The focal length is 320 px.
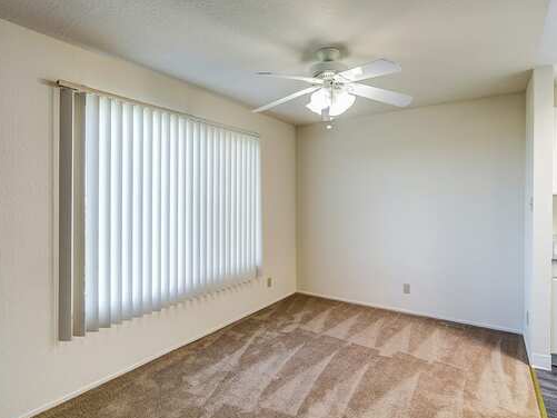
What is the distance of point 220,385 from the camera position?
7.79 ft

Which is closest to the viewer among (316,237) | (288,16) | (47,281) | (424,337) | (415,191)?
(288,16)

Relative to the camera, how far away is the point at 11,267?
2.09m

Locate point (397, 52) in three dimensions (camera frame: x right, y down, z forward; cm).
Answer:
(88, -115, 230)

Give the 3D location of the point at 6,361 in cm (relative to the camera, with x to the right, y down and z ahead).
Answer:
(-164, 93, 205)

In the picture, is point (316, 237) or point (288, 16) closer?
point (288, 16)

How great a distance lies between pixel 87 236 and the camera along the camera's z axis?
92.2 inches

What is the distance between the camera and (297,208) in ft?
15.4

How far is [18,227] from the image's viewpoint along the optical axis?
2114mm

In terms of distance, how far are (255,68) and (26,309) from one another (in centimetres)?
234

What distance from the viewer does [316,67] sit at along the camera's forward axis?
2387mm

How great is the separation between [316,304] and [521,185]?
8.93ft

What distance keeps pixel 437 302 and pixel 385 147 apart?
6.46ft

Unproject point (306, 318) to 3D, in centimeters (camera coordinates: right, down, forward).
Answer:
(34, 128, 368)

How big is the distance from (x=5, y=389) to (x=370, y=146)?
3.96m

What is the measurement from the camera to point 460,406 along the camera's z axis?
2.02m

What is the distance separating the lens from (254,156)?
3.83m

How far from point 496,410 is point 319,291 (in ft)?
8.83

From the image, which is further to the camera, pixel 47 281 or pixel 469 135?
pixel 469 135

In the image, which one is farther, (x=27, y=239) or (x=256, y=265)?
(x=256, y=265)

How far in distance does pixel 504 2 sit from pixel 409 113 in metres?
2.12

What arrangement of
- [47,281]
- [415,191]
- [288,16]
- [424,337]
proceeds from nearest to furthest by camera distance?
[288,16] → [47,281] → [424,337] → [415,191]

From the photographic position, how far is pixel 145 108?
105 inches
